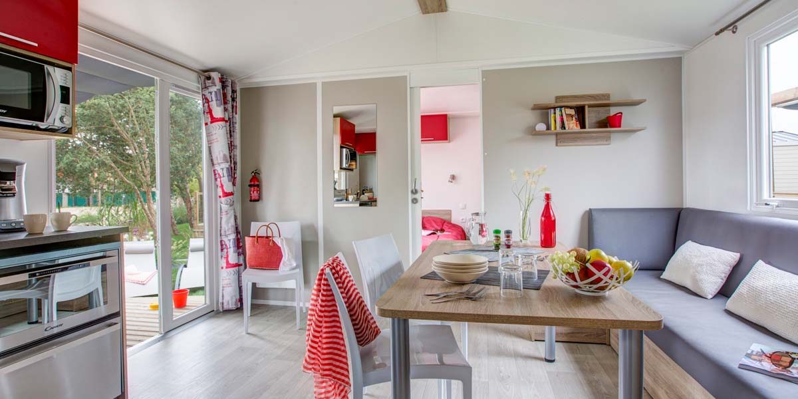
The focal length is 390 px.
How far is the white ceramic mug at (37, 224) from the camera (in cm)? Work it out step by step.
Edge pixels: (23, 222), (47, 222)
Real span: about 12.0 cm
Span in pixels = 47 - 23 = 24 px
Distance = focal length * real span / span in pixels = 390 * 12.0 / 24 = 195.0 cm
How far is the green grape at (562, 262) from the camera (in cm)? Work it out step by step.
Edge pixels: (549, 263), (579, 263)
Real span: about 10.1 cm
Span in pixels = 579 - 549 = 30 px
Distance = focal length * real span / span in pixels = 390 * 10.1 / 30 = 131.3 cm
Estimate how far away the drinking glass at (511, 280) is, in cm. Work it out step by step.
Edge pixels: (510, 263), (511, 297)
Real span: about 11.3 cm
Span in pixels = sqrt((511 - 510)^2 + (297 - 263)^2) = 34 px
Distance = focal length * real span / span in pixels = 390 * 11.3 / 34 = 129.6 cm
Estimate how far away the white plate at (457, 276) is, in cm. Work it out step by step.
Edge pixels: (433, 270), (488, 270)
Real span: about 20.7 cm
Span in pixels = 488 - 433 = 55 px
Distance = focal length * real span / span in pixels = 390 * 20.7 / 55 = 146.8 cm
